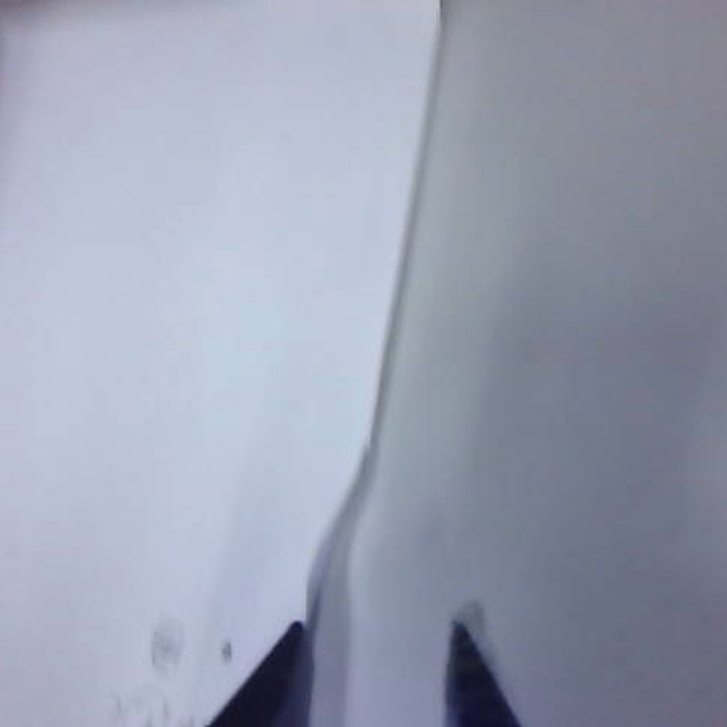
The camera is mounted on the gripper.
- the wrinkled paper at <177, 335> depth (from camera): 23.8 centimeters
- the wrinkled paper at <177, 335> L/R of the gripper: Left
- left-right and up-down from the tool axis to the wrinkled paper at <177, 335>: 8.5 centimeters left and 3.5 centimeters down
